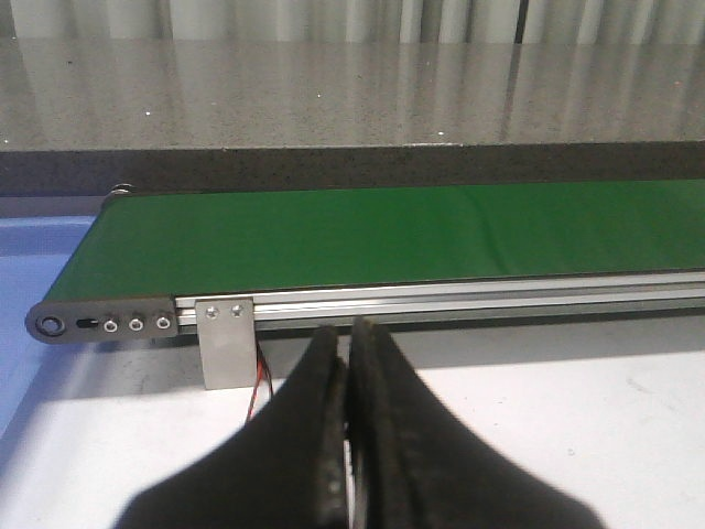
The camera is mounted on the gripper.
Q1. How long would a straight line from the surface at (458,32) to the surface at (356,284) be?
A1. 91.6 centimetres

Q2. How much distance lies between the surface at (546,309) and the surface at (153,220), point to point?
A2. 28.8 centimetres

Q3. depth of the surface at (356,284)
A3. 33.5 centimetres

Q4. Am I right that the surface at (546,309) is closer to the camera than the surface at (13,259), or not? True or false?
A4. true

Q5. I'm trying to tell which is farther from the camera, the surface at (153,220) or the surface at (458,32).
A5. the surface at (458,32)

